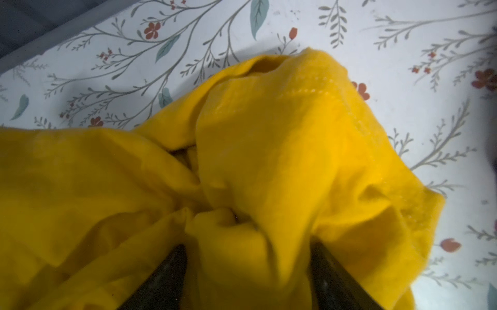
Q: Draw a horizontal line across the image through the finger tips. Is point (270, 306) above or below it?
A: Point (270, 306) appears below the finger tips in the image.
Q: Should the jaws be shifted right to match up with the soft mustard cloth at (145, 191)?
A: No
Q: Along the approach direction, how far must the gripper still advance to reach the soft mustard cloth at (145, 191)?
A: 1.5 centimeters from the fingertips.
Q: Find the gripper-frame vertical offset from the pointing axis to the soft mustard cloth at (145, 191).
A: You'd move 2.9 centimeters up.
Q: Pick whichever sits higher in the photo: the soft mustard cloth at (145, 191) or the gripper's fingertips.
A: In the photo, the soft mustard cloth at (145, 191) appears higher than the gripper's fingertips.
